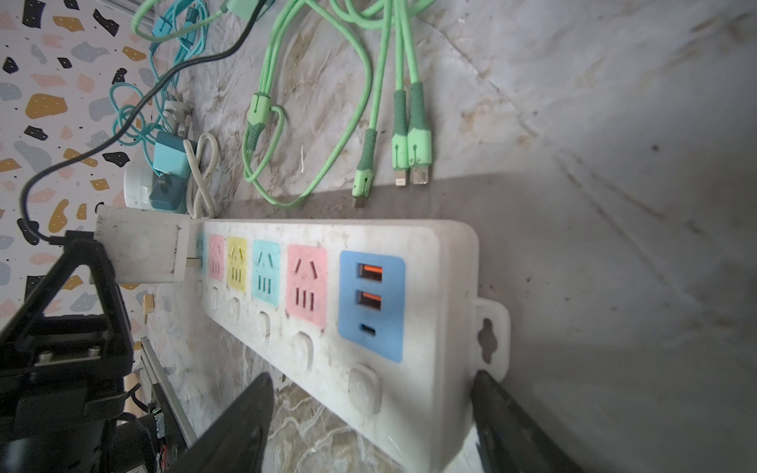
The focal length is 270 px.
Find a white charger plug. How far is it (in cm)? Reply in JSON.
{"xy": [140, 249], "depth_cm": 20.5}
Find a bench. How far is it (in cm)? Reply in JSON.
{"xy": [614, 122], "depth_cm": 7.6}
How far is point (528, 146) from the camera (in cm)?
9.1
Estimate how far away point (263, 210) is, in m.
0.224
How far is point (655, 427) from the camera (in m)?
0.070
